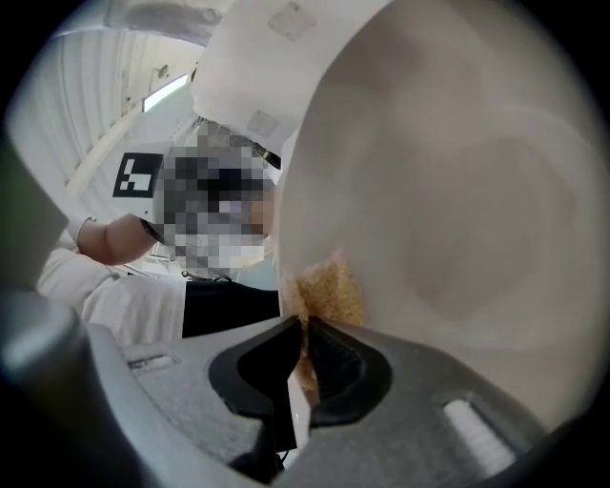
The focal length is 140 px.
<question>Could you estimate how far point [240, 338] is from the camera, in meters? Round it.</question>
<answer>about 0.06 m</answer>
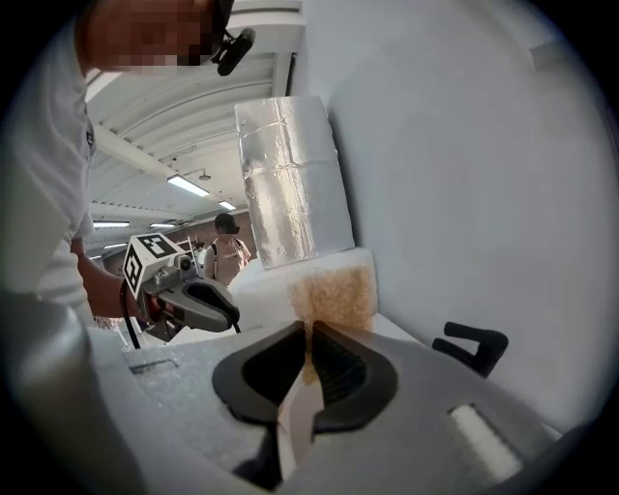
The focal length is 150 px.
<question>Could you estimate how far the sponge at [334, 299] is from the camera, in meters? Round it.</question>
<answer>about 0.11 m</answer>
